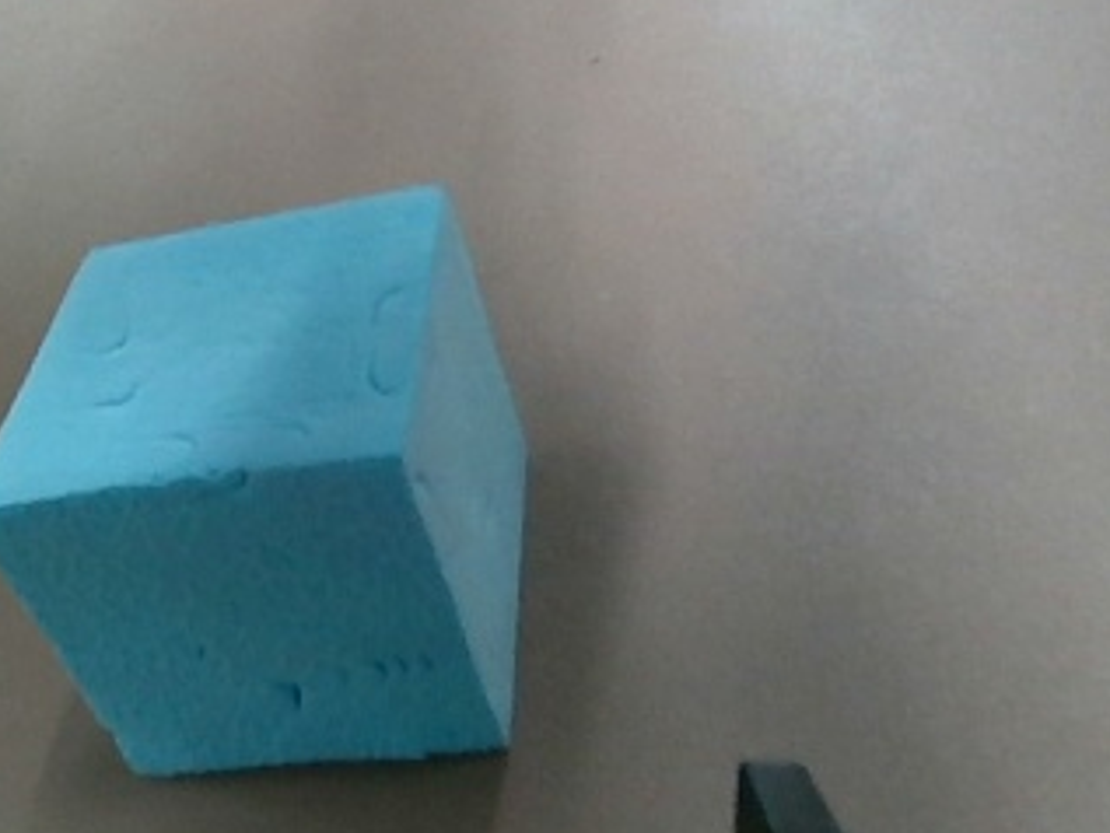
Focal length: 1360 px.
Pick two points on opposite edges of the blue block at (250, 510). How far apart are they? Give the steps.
True size ≈ 8.0 cm
Edge pixels: (198, 233), (297, 760)
Apparent size = √((297 − 198)² + (760 − 233)²) = 536 px
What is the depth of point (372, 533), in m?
0.169
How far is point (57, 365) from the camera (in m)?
0.195
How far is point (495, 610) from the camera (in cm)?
19.7
